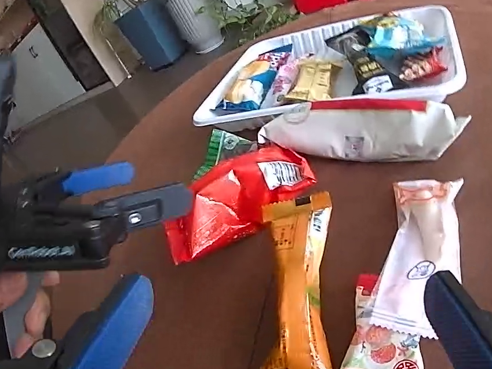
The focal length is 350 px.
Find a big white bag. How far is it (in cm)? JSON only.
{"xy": [361, 127], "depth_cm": 25.3}
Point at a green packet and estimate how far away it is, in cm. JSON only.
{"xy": [226, 146], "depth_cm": 32.6}
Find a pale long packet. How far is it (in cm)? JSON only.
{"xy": [425, 245], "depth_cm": 18.0}
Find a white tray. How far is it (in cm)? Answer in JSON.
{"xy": [435, 18], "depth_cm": 36.5}
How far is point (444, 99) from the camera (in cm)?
28.5
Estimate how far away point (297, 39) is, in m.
0.461
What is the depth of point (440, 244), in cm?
17.5
